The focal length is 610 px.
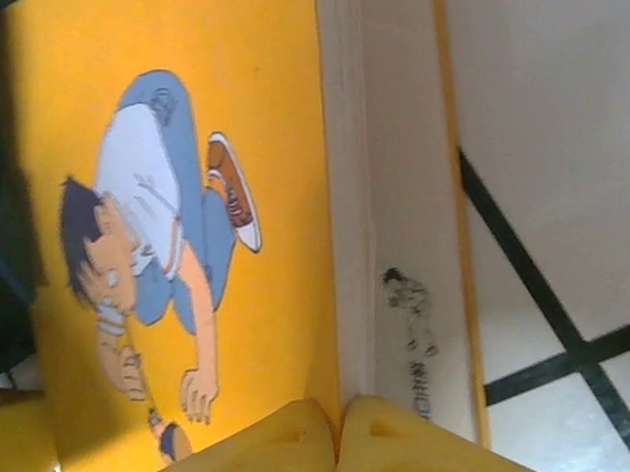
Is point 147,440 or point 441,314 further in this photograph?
point 147,440

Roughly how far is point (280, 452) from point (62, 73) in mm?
120

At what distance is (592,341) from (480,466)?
41 millimetres

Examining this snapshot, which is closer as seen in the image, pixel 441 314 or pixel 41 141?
pixel 441 314

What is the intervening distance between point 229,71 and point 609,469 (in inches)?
3.71

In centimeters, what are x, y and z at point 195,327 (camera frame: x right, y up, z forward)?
(-2.5, -1.9, 13.1)

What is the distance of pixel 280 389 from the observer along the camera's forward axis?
0.112 meters

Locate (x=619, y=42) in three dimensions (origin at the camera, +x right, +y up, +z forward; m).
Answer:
(0.045, 0.029, 0.088)

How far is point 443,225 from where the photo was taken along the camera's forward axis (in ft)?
0.365

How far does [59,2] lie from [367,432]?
13.0cm

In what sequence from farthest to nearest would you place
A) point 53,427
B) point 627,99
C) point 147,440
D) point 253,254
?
point 53,427, point 147,440, point 253,254, point 627,99

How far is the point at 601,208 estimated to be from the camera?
0.095 m

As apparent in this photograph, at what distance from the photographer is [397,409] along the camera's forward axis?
0.087 m

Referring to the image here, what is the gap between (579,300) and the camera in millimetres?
100

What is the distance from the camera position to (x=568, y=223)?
0.099 m

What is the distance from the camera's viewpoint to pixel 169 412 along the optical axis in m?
0.146

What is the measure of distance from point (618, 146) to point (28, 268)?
0.163 meters

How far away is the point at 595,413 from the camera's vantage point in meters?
0.102

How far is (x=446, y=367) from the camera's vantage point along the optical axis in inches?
4.58

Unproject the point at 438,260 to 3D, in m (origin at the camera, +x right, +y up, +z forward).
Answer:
(0.023, -0.005, 0.113)

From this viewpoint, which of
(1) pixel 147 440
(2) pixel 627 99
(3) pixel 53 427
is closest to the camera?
(2) pixel 627 99

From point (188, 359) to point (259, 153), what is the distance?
54 mm

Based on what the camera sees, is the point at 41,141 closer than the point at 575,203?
No
